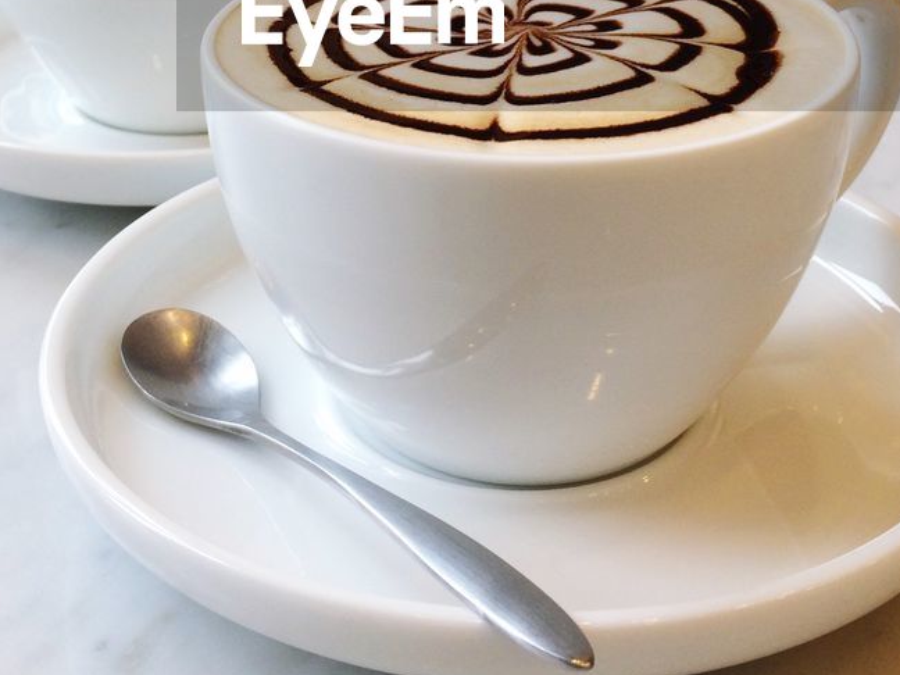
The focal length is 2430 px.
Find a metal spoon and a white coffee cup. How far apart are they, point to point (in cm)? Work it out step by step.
Metal spoon: pixel (232, 406), depth: about 44.7 cm
White coffee cup: pixel (549, 227), depth: about 40.1 cm
Gap in the image plane: about 6.6 cm
Depth gap = 44.7 - 40.1 = 4.6 cm
Distance = sqrt(gap in the image plane^2 + depth gap^2) = sqrt(6.6^2 + 4.6^2) = 8.0 cm
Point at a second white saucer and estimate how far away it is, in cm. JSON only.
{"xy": [617, 546], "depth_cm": 41.5}
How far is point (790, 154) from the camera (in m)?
0.410
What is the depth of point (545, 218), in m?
0.400
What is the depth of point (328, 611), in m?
0.383
